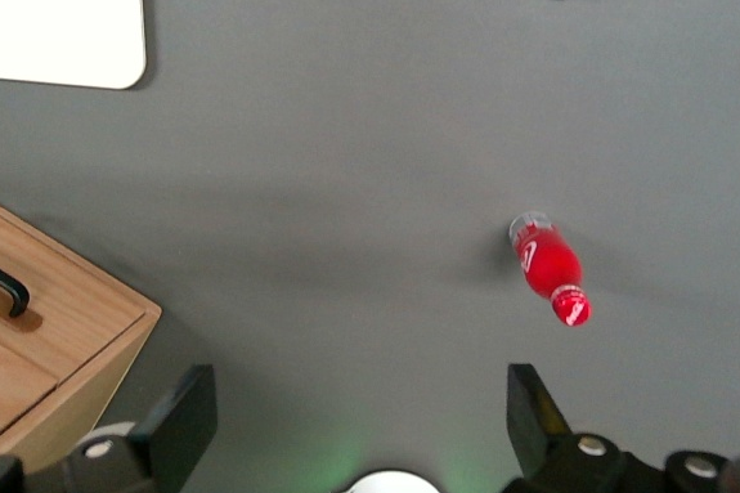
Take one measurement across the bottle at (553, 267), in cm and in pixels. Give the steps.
Actual span ≈ 4.7 cm
Opposite edges: (528, 281), (575, 257)
Span in pixels = √((575 − 528)² + (281 − 257)²) = 53 px
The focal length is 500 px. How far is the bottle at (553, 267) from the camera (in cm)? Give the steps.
Distance from the camera = focal length × actual span / span in pixels = 500 × 4.7 / 53 = 44.3 cm
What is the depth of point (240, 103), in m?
0.55
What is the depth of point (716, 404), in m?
0.61
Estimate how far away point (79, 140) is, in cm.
56.9
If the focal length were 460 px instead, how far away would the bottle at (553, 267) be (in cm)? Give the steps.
Distance from the camera = focal length × actual span / span in pixels = 460 × 4.7 / 53 = 40.8 cm
